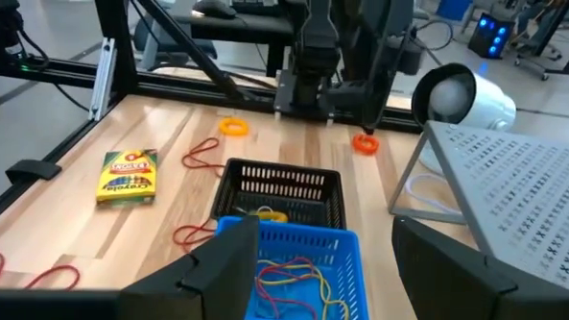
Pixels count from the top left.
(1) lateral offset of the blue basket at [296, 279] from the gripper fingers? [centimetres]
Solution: About 1.0 centimetres left.
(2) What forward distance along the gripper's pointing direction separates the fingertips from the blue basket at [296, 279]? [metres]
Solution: It's 0.190 metres.
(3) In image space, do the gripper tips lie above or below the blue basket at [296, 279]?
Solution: In the shot, the gripper tips are above the blue basket at [296, 279].
